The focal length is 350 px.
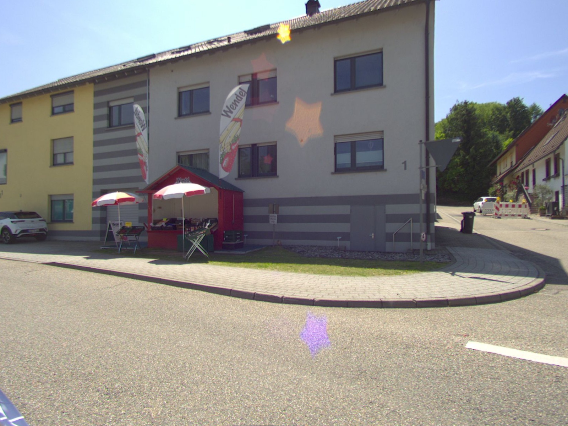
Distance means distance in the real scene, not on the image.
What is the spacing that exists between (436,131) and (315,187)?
4292 mm

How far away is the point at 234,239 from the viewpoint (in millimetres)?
11758

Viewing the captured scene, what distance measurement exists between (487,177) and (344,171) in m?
51.0

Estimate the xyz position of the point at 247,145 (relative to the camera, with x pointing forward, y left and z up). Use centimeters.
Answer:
(1390, 143, 261)

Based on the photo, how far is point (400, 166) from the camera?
11809 mm

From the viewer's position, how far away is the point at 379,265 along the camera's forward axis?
8612mm

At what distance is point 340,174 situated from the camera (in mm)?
12478

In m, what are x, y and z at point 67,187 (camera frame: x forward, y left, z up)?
(17.74, 11.12, 1.29)

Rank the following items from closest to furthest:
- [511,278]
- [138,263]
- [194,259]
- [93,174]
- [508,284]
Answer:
[508,284]
[511,278]
[138,263]
[194,259]
[93,174]

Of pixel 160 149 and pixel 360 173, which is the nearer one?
pixel 360 173

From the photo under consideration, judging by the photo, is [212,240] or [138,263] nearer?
[138,263]

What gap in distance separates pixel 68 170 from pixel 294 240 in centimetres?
1279

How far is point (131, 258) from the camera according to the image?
11.0 metres

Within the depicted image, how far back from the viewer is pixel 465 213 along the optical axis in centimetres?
1631

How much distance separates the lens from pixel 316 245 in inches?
501

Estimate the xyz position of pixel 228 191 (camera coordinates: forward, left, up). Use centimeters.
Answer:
(1236, 197, 74)

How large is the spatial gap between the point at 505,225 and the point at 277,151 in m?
14.4

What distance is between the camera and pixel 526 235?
1582cm

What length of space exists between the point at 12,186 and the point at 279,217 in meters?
16.7

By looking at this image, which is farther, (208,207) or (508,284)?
(208,207)

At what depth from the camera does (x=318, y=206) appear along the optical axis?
41.7 feet

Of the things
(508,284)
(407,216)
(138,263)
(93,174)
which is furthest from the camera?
(93,174)

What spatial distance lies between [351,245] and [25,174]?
59.8ft
